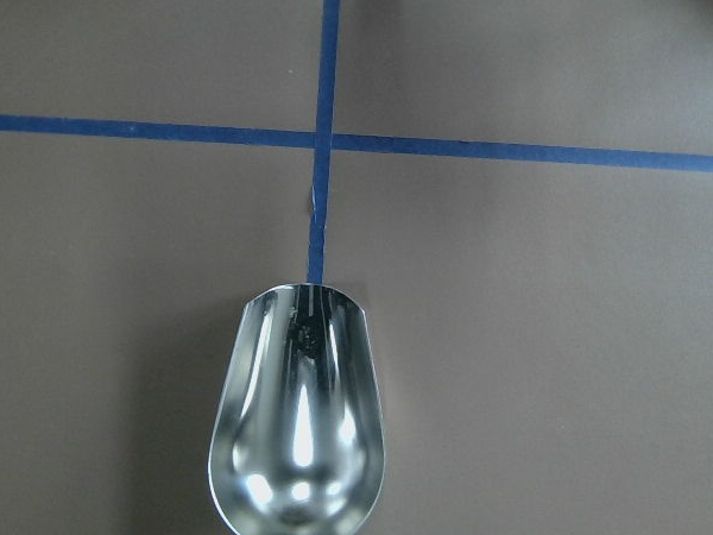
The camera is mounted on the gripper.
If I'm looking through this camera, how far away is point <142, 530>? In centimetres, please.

Approximately 34.3 cm.

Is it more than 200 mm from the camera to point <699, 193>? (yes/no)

yes

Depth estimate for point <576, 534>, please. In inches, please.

Somewhere near 13.5 in.

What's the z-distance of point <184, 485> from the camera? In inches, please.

Depth: 13.5 in.

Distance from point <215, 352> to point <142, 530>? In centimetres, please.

That's roughly 12.0 cm.

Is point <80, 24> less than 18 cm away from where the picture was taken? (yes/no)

no

